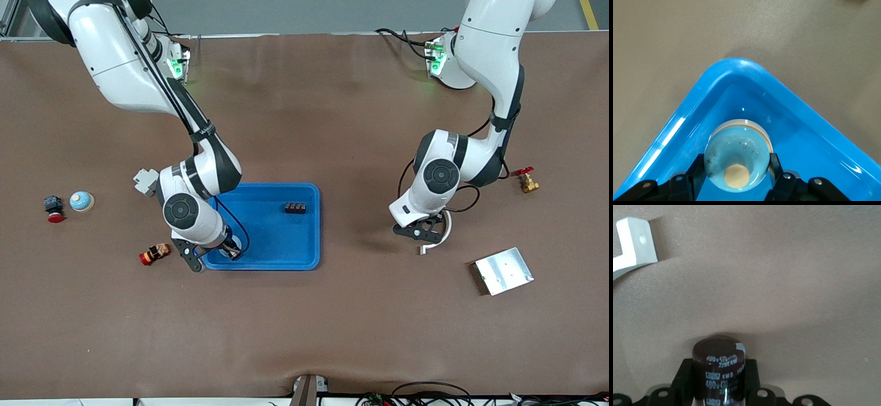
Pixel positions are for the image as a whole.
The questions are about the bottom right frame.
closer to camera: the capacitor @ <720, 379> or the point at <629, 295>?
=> The capacitor @ <720, 379>.
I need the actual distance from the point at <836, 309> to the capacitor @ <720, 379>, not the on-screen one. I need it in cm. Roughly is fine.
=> Approximately 8 centimeters.
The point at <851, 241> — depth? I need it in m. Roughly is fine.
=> Approximately 0.15 meters.
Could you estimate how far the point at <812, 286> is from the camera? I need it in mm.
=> Approximately 154 millimeters.
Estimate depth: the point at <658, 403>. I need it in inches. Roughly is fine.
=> Approximately 4 inches.
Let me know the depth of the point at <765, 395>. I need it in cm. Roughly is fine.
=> Approximately 12 centimeters.
